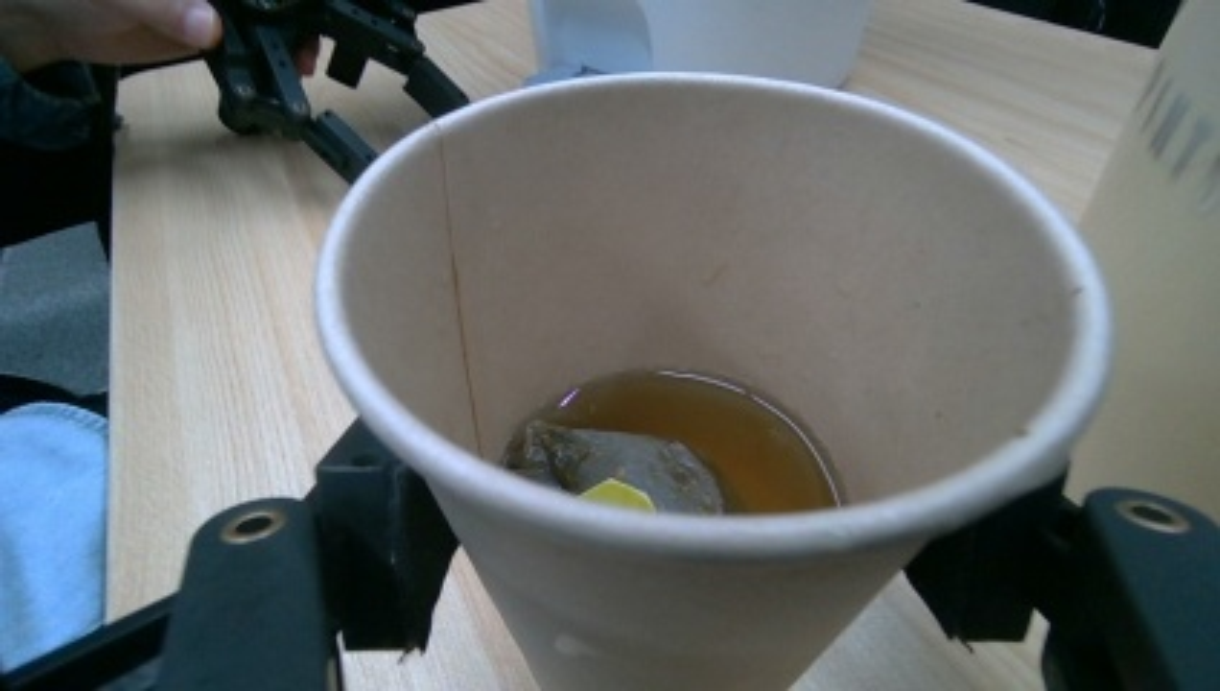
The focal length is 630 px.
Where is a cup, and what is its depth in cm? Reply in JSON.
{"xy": [781, 38], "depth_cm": 30.1}
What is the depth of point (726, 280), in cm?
11.5
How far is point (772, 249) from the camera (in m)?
0.105
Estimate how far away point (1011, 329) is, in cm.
7.0
